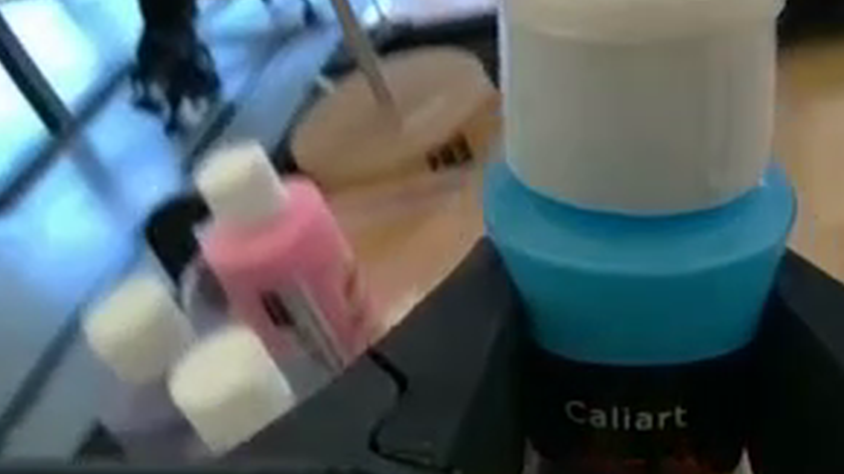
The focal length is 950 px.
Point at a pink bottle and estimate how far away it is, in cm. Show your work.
Pixel: (275, 245)
Edge pixels: (222, 290), (338, 228)
Size in the image = √((338 − 222)² + (290 − 228)²) = 132 px
True size ≈ 4.8 cm
Distance from the camera = focal length × true size / size in the image = 950 × 4.8 / 132 = 34.5 cm
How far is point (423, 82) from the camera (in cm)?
64.5
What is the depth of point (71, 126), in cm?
284.7
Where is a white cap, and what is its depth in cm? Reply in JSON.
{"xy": [228, 391], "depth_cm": 25.4}
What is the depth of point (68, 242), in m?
2.32
